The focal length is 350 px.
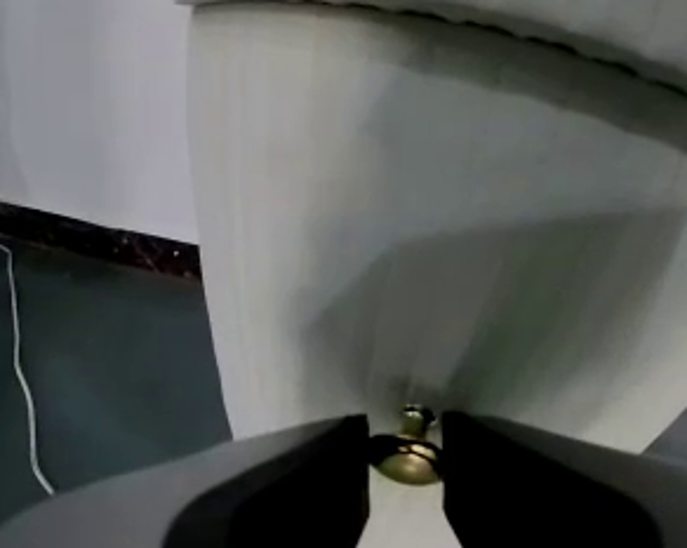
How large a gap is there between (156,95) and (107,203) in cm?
24.9

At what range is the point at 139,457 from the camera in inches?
16.35

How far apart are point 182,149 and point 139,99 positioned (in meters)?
0.11

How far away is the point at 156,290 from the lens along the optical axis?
65.6cm

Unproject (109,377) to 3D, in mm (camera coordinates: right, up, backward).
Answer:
(-359, -159, -499)

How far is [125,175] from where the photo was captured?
23.04 inches

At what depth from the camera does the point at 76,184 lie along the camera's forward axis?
0.62m

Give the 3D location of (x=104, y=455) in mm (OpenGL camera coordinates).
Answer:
(-315, -236, -406)

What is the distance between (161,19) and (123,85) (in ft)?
0.42

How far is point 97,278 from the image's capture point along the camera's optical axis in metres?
0.66

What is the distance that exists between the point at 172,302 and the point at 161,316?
37 millimetres

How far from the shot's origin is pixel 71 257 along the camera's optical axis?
70.0cm

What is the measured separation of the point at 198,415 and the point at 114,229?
417mm

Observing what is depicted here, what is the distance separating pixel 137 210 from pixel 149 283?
0.465 feet

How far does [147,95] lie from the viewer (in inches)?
19.65

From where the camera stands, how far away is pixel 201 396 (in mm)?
500

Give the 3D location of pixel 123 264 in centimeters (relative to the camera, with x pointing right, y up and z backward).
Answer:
(-46.1, 1.5, -70.0)

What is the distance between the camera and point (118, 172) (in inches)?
23.02
